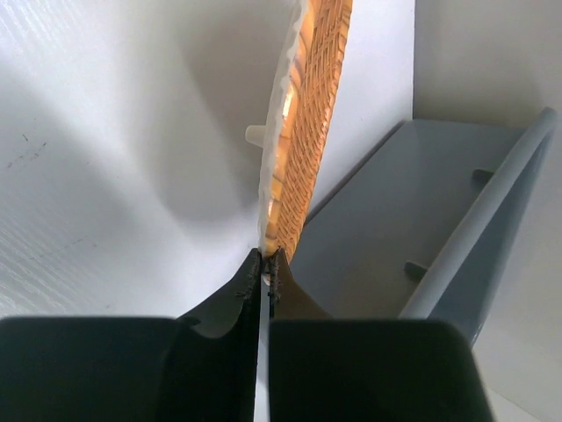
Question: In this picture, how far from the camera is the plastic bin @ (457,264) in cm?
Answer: Close to 23.5 cm.

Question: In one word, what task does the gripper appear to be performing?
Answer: Holding

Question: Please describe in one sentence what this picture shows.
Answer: A dark two-fingered gripper holds a thin orange-brown object with a textured face and a pale edge above a white surface, beside a grey plastic container.

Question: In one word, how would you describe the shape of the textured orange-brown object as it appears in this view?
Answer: Elongated

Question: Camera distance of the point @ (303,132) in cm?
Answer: It's about 15.9 cm away.

